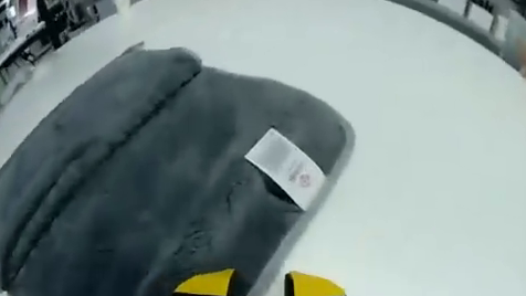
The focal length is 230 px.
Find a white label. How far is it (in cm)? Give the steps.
Position in the image: (274, 155)
Edge pixels: (259, 141), (316, 193)
Size in the image = √((316 − 259)² + (193 − 141)²) = 77 px
Real size ≈ 5.3 cm
Distance from the camera = focal length × real size / size in the image = 230 × 5.3 / 77 = 15.8 cm
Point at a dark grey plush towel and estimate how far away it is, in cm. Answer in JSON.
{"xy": [132, 193], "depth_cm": 15.6}
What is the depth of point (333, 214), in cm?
14.9
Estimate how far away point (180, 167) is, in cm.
16.7
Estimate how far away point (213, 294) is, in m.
0.081
